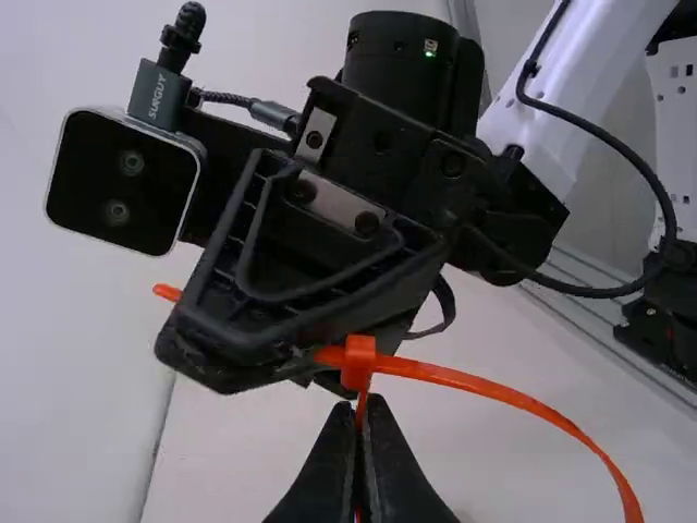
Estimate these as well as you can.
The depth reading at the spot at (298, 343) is 92 mm.
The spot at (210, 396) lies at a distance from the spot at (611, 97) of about 765 mm.
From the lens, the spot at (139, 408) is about 730 mm away.
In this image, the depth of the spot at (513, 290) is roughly 773 mm.
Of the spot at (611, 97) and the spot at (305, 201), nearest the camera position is the spot at (305, 201).
